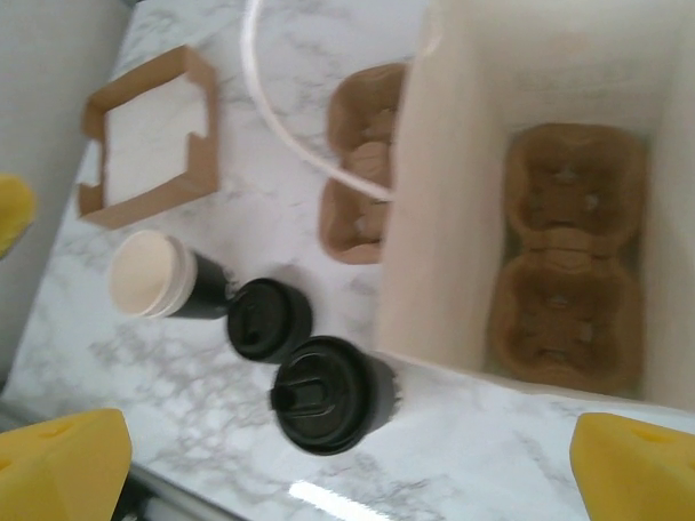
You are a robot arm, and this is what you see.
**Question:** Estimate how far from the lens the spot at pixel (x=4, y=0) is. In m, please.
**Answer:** 0.672

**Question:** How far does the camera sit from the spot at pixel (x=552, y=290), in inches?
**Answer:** 14.7

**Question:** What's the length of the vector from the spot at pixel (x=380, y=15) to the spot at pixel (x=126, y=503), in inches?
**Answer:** 25.9

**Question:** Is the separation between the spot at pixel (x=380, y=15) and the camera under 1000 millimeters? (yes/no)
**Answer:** yes

